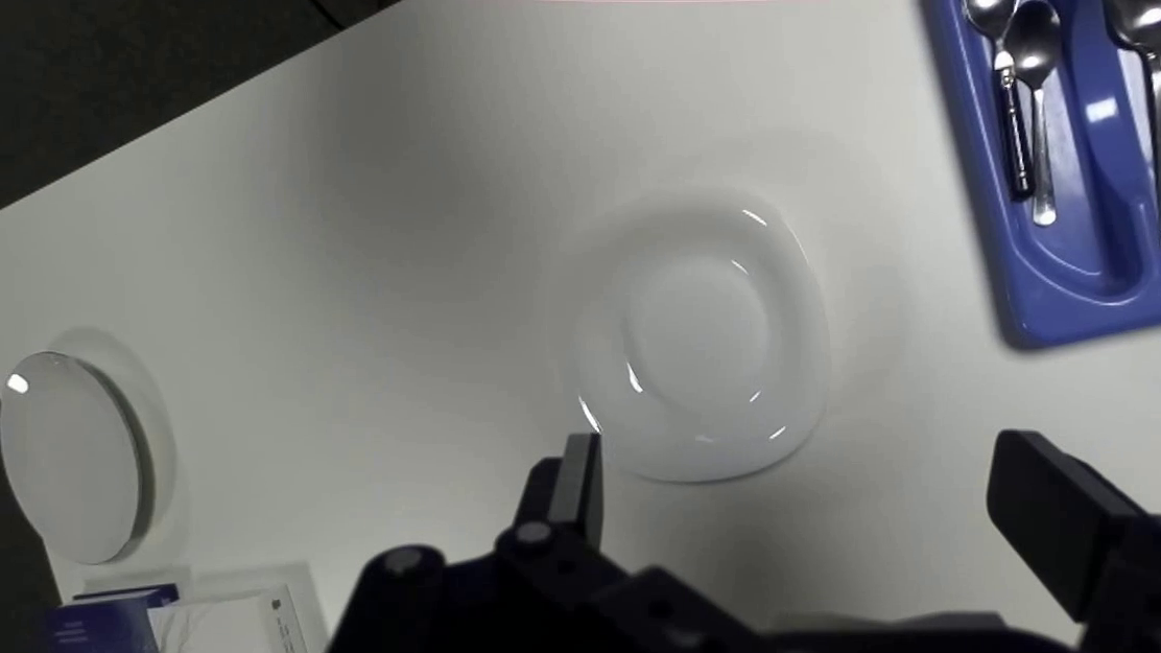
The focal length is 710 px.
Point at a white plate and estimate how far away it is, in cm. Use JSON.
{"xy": [69, 442], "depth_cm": 84.7}
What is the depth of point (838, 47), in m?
0.492
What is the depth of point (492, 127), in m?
0.600
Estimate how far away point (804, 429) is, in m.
0.527
